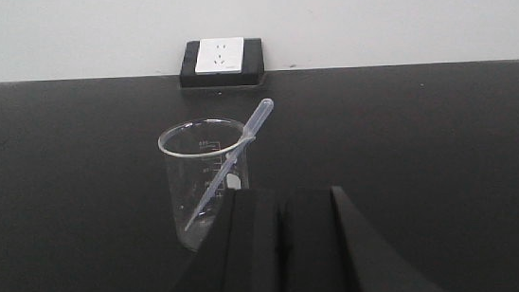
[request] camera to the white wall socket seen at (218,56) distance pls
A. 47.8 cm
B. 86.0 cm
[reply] B.
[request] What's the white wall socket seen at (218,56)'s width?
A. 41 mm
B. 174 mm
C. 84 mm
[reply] C.
